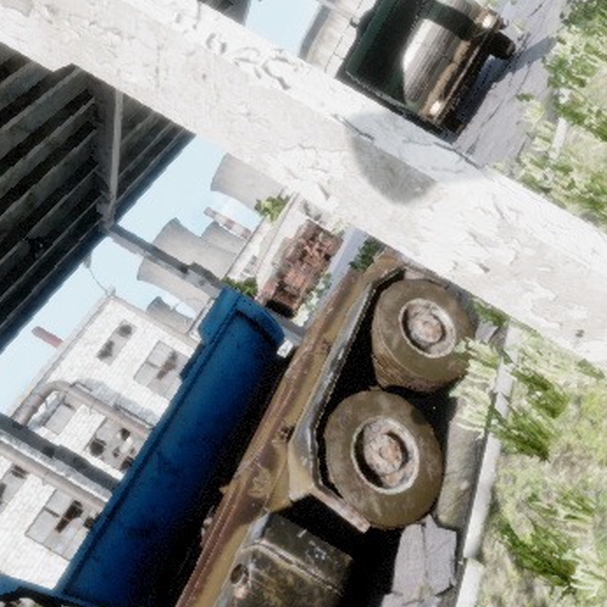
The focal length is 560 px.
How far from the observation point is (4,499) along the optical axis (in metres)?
40.9

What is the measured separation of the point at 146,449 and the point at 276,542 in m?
5.48

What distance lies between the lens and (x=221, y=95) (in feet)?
9.39

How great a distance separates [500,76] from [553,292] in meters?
13.1

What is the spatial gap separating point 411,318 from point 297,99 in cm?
441

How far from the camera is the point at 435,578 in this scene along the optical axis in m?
4.99

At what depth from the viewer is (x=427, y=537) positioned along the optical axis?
5425 millimetres

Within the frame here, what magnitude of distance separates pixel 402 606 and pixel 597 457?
2.45 m

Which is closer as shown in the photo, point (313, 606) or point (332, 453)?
point (313, 606)

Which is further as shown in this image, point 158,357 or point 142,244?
point 158,357

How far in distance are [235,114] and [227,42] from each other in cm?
37

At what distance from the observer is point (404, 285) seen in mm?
6694

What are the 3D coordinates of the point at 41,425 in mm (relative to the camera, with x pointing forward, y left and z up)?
(30814, 14030, -6282)

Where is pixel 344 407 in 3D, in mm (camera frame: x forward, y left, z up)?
(5777, -404, -998)

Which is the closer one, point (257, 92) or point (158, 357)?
point (257, 92)

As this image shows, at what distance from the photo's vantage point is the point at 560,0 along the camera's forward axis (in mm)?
12176

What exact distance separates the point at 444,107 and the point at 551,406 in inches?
431

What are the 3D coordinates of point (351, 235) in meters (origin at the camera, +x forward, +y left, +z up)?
(32.69, -2.80, 4.13)

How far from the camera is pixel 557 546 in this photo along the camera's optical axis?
3823 millimetres

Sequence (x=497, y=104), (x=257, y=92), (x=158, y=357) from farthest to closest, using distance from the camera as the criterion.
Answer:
(x=158, y=357), (x=497, y=104), (x=257, y=92)

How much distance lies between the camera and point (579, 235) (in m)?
2.89

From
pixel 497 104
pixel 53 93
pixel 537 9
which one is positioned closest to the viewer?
pixel 53 93

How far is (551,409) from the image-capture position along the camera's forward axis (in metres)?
4.47
